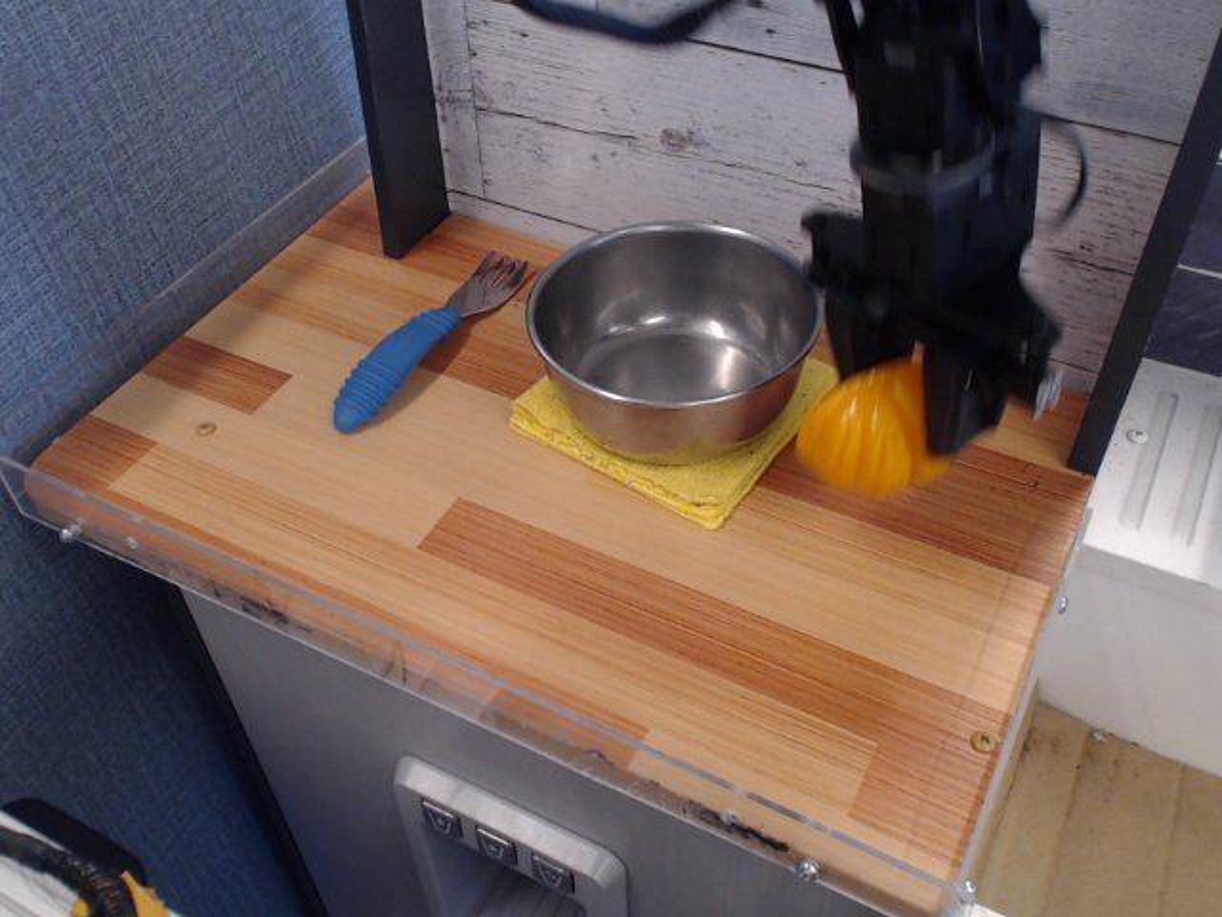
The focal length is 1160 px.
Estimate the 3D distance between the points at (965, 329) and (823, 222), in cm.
6.4
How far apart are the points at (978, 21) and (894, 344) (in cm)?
13.9
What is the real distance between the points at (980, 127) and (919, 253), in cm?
3.9
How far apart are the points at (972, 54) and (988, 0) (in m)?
0.02
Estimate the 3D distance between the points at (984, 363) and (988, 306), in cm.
1.9
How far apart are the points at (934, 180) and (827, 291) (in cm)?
7.6
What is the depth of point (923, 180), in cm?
32.2
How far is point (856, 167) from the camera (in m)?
0.33
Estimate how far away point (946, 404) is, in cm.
36.9
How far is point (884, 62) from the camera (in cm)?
31.0
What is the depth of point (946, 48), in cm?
30.3
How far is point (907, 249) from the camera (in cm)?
34.7
